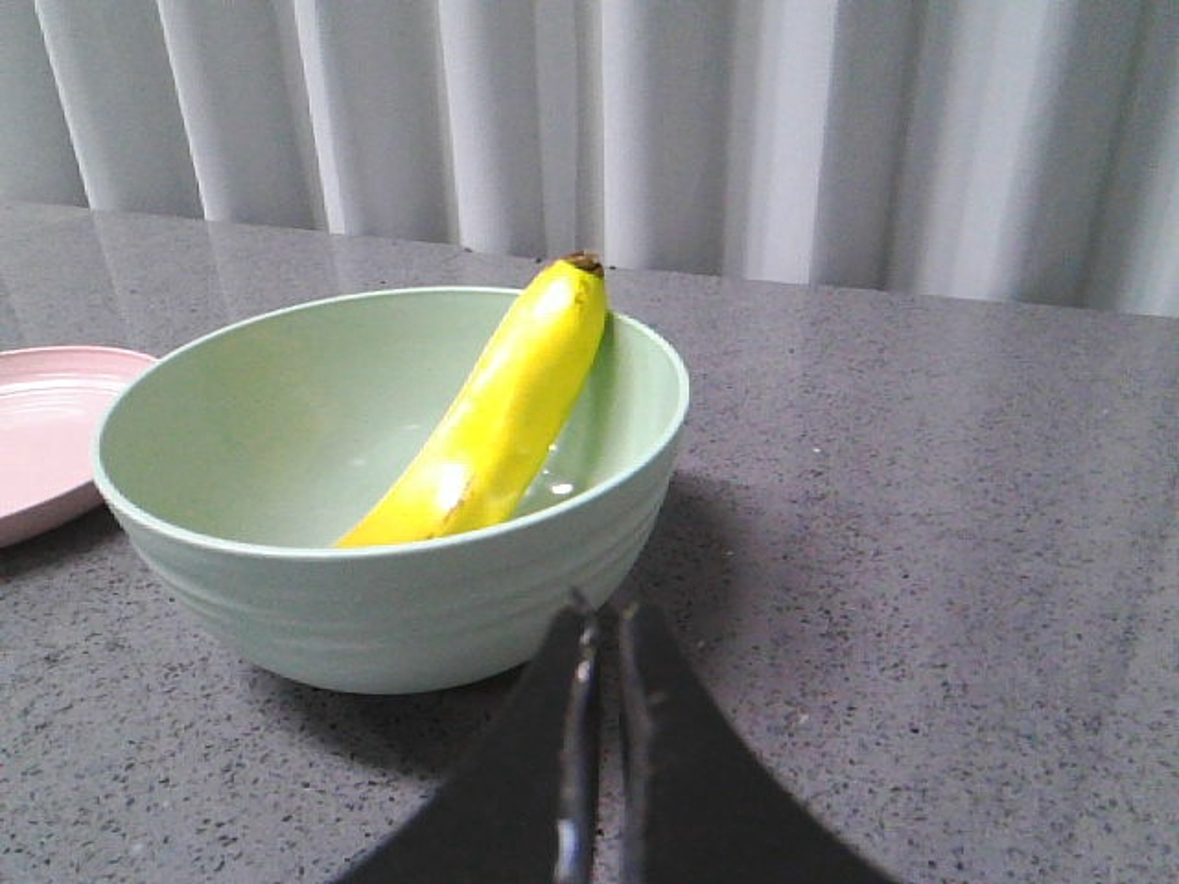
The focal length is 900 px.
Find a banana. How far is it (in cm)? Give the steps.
Pixel: (485, 452)
Endpoints: (458, 395), (544, 458)
Size in pixels = √((544 - 458)² + (458 - 395)²) = 107 px
Physical size ≈ 4.1 cm
Distance from the camera = focal length × physical size / size in pixels = 900 × 4.1 / 107 = 34.5 cm
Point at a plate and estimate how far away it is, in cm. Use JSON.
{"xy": [59, 391], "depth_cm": 51.2}
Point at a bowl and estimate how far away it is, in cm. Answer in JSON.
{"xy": [244, 452], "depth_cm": 36.1}
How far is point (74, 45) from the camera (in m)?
0.827
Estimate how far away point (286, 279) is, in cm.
70.8
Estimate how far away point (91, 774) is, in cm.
28.4
